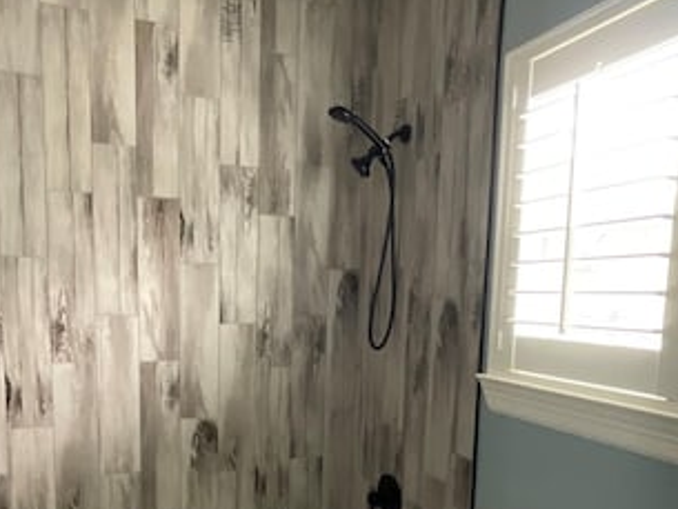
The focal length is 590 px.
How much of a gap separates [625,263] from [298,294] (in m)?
1.27

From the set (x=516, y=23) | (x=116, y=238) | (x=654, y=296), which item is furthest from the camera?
(x=116, y=238)

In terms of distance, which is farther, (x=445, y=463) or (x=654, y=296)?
(x=445, y=463)

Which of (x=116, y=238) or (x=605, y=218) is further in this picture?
(x=116, y=238)

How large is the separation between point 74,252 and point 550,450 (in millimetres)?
1598

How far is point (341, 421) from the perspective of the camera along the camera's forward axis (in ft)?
7.73

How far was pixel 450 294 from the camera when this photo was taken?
1835 mm

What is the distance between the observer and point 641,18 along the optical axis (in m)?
1.33

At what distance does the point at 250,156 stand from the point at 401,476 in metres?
1.28

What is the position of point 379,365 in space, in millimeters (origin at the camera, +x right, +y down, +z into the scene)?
(146, 431, 2212)

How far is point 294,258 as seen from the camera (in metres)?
2.31

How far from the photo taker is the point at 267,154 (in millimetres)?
2288

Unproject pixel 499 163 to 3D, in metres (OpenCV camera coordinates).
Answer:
(0.41, -0.22, 1.67)

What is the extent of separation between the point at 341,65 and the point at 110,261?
1.14 meters

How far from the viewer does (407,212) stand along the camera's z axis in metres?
2.12

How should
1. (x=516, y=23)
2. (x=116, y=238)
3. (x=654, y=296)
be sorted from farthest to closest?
(x=116, y=238), (x=516, y=23), (x=654, y=296)

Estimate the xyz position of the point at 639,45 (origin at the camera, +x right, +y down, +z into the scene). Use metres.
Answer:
(0.58, -0.39, 1.33)

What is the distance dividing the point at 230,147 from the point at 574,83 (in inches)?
47.1

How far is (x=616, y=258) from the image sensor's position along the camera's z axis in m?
1.30

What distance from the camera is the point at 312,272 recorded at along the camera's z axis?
2.34 metres

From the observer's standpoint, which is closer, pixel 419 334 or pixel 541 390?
pixel 541 390

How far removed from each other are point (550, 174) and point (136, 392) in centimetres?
151

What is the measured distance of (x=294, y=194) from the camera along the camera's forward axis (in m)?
2.32
